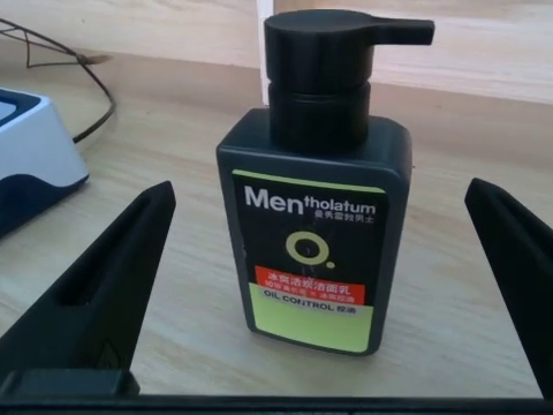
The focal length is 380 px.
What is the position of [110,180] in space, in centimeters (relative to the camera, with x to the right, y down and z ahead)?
(-13.3, -2.2, 31.0)

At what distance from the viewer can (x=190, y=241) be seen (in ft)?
0.804

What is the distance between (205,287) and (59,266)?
96 millimetres

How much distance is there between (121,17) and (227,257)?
522 millimetres

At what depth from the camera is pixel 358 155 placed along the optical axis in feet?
0.383

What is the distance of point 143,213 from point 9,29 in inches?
32.64

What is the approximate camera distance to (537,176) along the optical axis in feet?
0.889

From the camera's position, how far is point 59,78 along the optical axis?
1.706ft

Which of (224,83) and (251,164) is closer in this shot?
(251,164)

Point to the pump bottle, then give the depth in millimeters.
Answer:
(315, 265), 142 millimeters

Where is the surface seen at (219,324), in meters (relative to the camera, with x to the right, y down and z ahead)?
(-0.029, 0.060, 0.197)

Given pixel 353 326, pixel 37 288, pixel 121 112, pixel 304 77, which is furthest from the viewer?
pixel 121 112

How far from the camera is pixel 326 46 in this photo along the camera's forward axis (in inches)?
4.02

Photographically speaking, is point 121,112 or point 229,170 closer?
point 229,170

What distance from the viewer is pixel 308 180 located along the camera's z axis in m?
0.121

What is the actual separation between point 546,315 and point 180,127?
13.78 inches

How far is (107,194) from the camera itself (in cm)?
29.5

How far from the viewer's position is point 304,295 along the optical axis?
15.4 cm
